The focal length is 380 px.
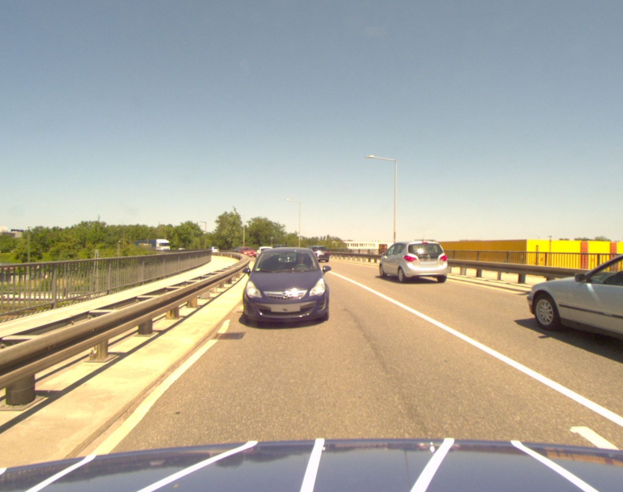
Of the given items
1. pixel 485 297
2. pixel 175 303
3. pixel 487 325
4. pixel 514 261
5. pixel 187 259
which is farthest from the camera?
pixel 187 259

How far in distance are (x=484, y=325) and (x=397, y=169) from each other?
26221 mm

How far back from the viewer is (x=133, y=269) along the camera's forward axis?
12.1 metres

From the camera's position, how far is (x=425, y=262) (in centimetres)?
1298

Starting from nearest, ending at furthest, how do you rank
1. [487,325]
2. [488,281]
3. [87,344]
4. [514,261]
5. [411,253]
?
[87,344]
[487,325]
[411,253]
[488,281]
[514,261]

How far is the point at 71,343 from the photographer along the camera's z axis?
449cm

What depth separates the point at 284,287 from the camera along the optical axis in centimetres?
722

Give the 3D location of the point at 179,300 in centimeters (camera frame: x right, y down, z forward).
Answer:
(-229, 96, 672)

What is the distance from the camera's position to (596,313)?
502cm

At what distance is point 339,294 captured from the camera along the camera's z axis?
1242 cm

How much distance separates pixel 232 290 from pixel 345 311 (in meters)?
5.14

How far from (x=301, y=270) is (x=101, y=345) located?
523 centimetres

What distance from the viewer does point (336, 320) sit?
8.29m

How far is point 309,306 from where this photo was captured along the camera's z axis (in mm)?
6933

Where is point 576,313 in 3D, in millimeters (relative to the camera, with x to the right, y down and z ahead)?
(3835, 983, 5412)

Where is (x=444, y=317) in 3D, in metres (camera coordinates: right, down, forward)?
(2.90, 1.56, 8.20)

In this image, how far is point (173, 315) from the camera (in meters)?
6.53

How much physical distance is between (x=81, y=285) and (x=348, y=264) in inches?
867

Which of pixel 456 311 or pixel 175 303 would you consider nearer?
pixel 175 303

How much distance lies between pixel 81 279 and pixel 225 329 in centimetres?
414

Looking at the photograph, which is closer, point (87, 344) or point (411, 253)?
point (87, 344)

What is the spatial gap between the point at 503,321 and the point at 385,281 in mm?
8395

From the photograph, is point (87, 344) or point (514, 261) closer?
point (87, 344)
